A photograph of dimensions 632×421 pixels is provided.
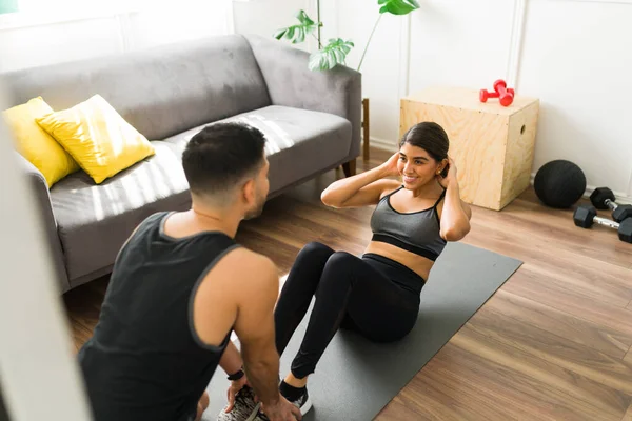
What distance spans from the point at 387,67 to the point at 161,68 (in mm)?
1450

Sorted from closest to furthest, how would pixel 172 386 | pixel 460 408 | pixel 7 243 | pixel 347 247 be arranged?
pixel 7 243 < pixel 172 386 < pixel 460 408 < pixel 347 247

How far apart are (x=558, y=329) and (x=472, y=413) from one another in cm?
60

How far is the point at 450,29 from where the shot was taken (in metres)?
3.61

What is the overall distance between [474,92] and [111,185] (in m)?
2.04

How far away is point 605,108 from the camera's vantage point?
322 centimetres

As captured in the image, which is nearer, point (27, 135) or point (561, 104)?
point (27, 135)

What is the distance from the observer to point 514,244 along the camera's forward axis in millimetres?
2984

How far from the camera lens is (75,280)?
2.39 m

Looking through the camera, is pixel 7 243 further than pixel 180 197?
No

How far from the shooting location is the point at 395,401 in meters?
2.04

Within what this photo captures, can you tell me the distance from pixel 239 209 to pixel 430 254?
2.88 ft

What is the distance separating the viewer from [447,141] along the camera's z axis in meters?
2.12

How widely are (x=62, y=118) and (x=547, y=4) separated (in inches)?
95.0

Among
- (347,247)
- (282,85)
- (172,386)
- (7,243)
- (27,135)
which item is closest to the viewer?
(7,243)

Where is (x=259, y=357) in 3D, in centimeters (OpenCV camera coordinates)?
(-14, 36, 155)

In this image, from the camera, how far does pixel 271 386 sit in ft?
5.40

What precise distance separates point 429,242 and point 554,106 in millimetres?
1679

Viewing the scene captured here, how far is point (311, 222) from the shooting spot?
10.7 ft

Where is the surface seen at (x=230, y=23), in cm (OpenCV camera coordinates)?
(-53, -115, 388)

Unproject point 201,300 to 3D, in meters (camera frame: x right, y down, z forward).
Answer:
(-0.24, 0.19, 1.33)

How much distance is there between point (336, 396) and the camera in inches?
80.8

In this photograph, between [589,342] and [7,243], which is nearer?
[7,243]
